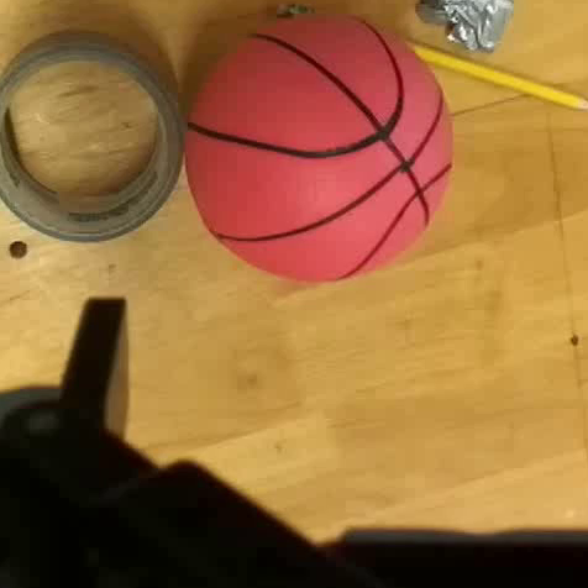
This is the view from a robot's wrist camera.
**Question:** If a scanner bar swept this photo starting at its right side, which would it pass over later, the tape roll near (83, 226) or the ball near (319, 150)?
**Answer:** The tape roll

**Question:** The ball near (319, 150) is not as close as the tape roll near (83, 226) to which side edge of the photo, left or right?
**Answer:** Left

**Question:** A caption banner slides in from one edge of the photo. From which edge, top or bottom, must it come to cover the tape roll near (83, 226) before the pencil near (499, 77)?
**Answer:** Bottom

